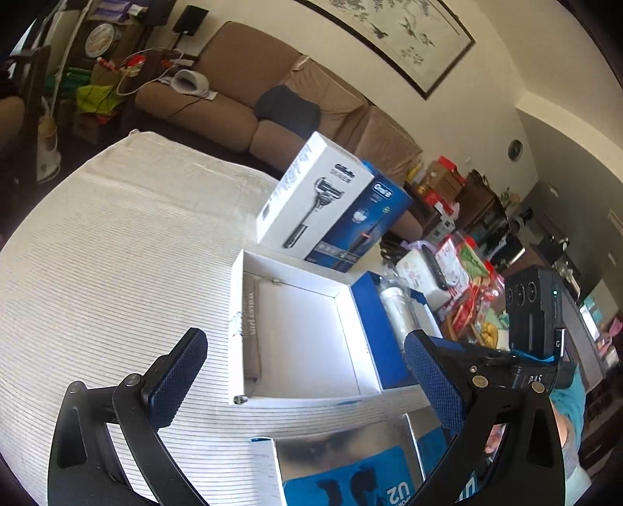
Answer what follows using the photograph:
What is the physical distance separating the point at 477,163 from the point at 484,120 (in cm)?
54.8

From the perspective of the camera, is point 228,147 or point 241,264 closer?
point 241,264

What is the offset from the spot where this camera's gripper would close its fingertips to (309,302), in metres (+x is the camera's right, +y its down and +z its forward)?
(0.006, 0.038, 0.259)

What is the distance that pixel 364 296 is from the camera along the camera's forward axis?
385 millimetres

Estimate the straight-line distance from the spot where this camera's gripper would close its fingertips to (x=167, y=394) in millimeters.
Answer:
83

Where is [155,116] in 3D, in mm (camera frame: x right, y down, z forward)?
(-652, -613, 747)

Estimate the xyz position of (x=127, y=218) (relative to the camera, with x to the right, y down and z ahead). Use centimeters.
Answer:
(-26.0, -5.8, 27.6)

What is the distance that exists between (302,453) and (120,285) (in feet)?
0.85

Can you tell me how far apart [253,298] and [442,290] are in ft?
1.69

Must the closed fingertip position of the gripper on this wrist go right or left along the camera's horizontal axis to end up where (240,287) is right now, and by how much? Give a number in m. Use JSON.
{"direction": "left", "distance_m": 0.079}

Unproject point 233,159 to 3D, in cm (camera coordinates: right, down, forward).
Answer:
(-32.5, -43.8, 96.8)

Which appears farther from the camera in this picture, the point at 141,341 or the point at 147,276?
the point at 147,276

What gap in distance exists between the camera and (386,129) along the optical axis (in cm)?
149.6

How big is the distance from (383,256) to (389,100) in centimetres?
158.7

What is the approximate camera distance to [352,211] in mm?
405

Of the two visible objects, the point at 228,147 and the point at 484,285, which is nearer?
the point at 484,285

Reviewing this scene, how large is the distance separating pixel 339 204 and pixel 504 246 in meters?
3.38

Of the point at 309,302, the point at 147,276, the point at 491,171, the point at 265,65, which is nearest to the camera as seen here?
the point at 147,276

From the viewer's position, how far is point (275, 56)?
1072 millimetres

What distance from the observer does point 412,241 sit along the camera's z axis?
1.51 metres

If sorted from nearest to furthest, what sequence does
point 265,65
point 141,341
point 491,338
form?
point 141,341
point 491,338
point 265,65

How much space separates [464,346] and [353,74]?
1.90 meters

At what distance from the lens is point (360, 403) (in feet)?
0.98

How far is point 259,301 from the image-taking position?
331mm

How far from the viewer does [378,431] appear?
0.704 ft

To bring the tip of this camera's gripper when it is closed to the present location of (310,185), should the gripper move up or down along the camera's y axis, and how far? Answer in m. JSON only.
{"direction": "up", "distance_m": 0.145}

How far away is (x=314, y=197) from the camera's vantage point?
1.208 ft
